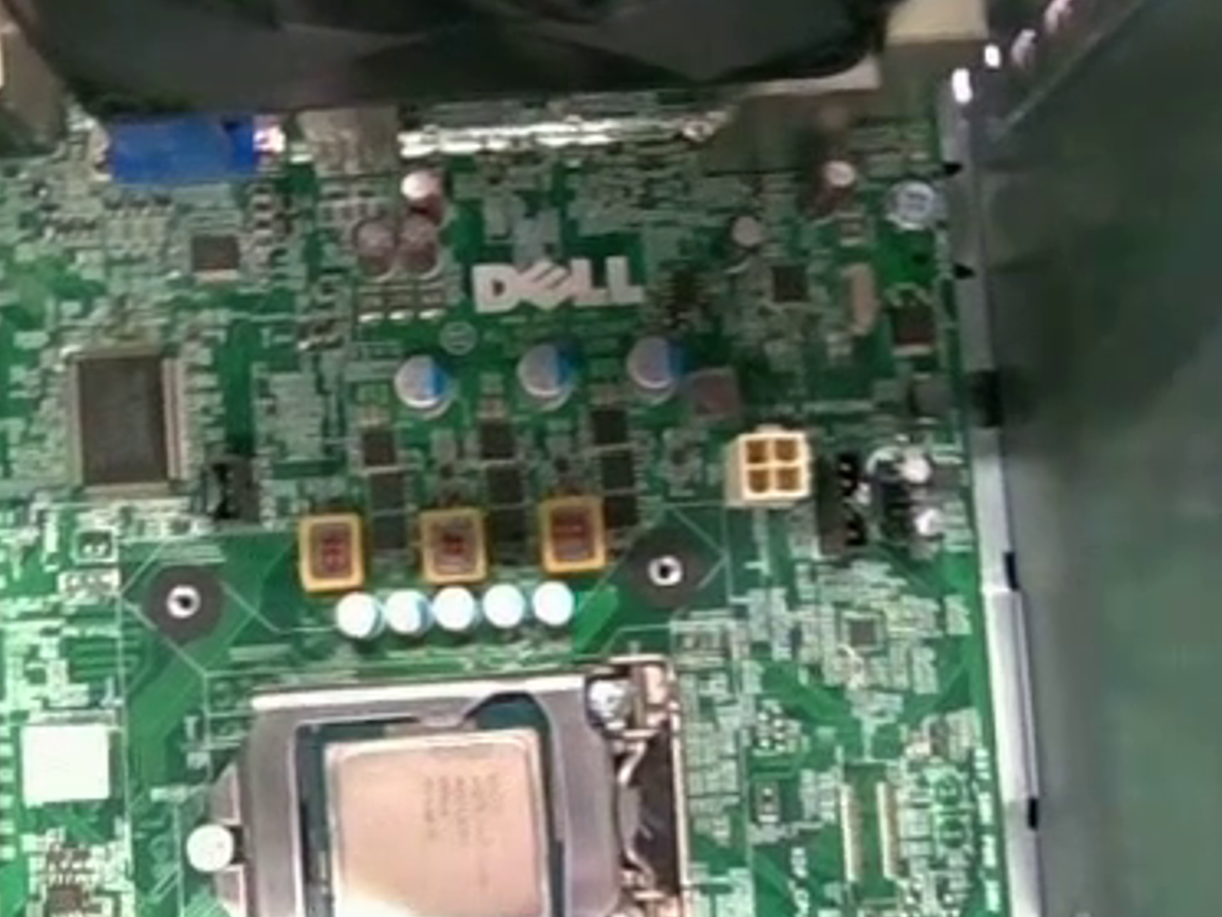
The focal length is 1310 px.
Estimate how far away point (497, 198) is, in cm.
20.7
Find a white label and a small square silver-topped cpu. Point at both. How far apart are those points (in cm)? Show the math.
White label: at (546, 284), depth ≈ 20.6 cm
Small square silver-topped cpu: at (438, 816), depth ≈ 19.5 cm
Gap in the image plane ≈ 8.4 cm
Depth gap = 20.6 - 19.5 = 1.1 cm
Straight-line distance = sqrt(gap in the image plane^2 + depth gap^2) = sqrt(8.4^2 + 1.1^2) = 8.5 cm
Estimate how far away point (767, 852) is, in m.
0.20
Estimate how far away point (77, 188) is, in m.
0.21
